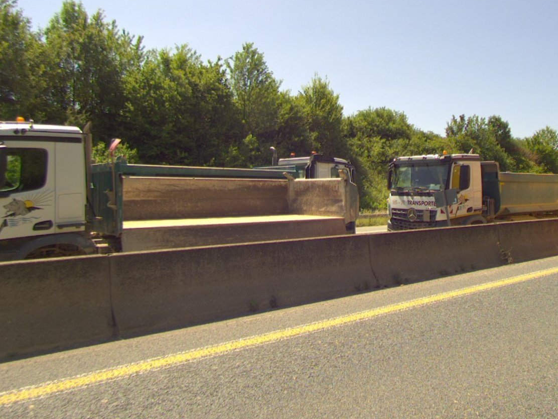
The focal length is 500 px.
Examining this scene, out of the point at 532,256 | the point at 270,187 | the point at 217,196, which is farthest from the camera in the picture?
the point at 270,187

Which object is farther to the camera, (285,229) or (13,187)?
(285,229)

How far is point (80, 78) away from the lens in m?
32.4

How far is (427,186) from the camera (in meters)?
14.1

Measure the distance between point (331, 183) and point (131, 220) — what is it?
5183mm

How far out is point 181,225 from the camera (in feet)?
33.6

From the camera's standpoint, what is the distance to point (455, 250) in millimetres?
9213

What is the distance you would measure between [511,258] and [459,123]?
176 ft

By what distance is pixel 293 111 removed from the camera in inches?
1611

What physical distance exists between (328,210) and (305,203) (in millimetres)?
980

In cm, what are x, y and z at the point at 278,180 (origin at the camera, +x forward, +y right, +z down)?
(1469, 1, -84)

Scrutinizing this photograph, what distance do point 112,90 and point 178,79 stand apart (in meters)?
7.26

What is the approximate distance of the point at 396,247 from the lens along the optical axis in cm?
820

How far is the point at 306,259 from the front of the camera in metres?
7.03

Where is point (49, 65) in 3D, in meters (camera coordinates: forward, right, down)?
(31.57, -14.14, -8.62)

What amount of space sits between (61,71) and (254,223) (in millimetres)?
25760

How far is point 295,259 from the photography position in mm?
6928

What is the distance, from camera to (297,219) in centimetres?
1201

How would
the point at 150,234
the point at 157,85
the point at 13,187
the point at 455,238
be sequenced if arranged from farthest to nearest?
the point at 157,85
the point at 150,234
the point at 455,238
the point at 13,187

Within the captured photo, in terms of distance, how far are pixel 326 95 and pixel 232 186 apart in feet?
101

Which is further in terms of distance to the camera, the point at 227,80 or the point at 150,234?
the point at 227,80

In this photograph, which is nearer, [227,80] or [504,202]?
[504,202]

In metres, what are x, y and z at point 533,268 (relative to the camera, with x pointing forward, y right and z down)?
(9.16, 4.82, 1.08)
